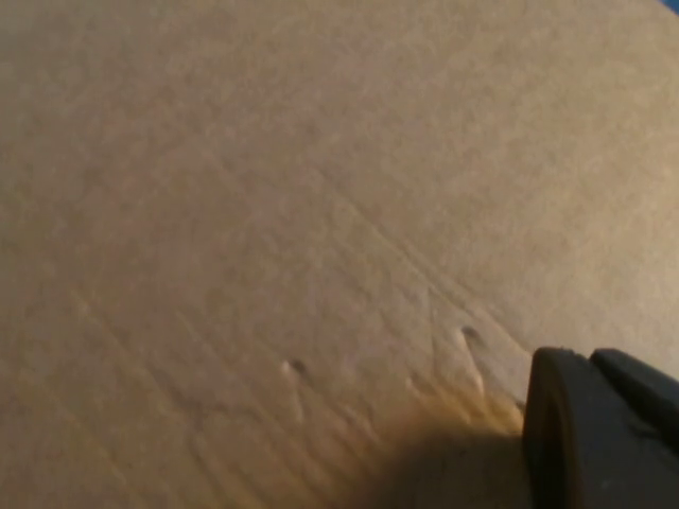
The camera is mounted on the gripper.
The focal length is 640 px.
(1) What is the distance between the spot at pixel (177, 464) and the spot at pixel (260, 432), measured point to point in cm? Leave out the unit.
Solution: 1.5
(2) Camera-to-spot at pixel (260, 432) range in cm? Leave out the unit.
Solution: 11.4
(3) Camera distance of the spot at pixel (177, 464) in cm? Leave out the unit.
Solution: 10.9
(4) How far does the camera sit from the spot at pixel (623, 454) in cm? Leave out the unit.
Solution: 8.2
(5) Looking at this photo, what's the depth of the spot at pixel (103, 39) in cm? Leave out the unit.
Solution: 15.6
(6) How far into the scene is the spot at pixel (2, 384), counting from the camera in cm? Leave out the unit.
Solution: 11.0
